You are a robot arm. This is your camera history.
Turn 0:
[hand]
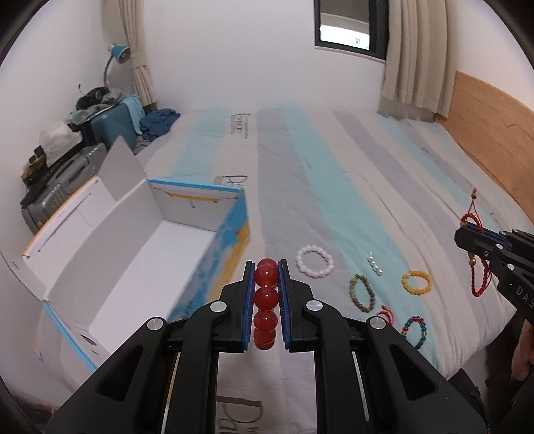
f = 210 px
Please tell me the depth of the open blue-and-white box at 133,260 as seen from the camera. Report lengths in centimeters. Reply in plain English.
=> Estimated at 36.5 centimetres.
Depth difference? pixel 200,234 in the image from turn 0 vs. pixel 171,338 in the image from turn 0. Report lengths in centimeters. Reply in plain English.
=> Pixel 200,234 in the image from turn 0 is 35.4 centimetres farther back.
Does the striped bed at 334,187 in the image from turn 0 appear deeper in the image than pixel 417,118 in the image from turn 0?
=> no
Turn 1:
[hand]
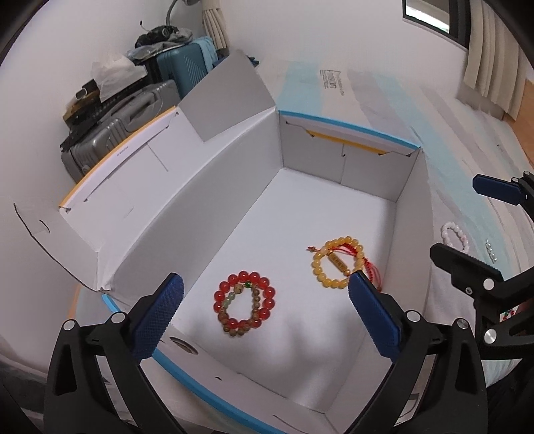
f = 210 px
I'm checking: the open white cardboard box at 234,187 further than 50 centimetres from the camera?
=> no
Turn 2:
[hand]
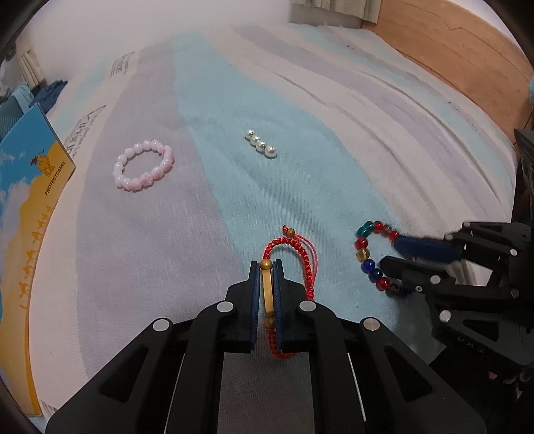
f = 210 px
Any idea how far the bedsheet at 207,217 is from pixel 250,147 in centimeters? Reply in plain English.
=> It comes to 8.5 centimetres.
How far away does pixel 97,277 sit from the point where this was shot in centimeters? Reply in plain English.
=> 11.6 centimetres or so.
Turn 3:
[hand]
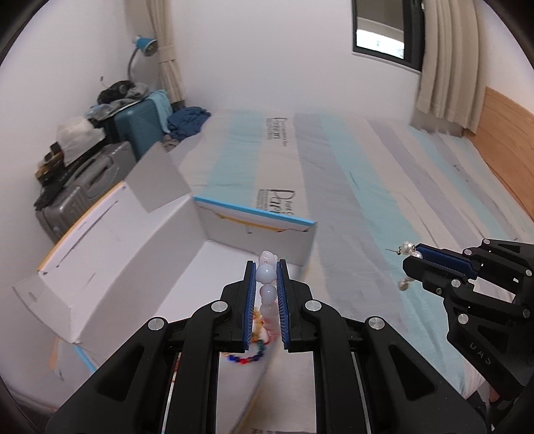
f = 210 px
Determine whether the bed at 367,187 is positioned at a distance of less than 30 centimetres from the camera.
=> no
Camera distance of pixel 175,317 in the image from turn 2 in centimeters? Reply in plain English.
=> Depth: 11.1 centimetres.
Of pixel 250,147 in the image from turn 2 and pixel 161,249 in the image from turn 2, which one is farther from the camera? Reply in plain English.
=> Pixel 250,147 in the image from turn 2 is further away.
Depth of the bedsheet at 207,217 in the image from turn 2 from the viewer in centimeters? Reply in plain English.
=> Maybe 15.0 centimetres.
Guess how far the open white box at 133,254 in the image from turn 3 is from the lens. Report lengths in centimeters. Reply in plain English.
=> Roughly 25.9 centimetres from the viewpoint.
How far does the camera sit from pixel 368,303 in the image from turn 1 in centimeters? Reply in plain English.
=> I'd estimate 8.3 centimetres.
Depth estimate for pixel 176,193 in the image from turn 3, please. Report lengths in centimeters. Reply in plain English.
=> 37.9 centimetres or so.
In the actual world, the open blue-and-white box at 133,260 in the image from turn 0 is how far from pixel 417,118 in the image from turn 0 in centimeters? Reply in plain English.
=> Approximately 183.8 centimetres.
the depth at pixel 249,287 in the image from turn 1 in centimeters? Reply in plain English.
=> It's 23.8 centimetres away.
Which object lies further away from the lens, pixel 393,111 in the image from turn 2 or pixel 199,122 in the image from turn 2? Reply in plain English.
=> Pixel 393,111 in the image from turn 2 is more distant.
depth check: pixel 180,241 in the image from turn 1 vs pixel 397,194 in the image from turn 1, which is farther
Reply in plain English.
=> Pixel 397,194 in the image from turn 1, by depth.
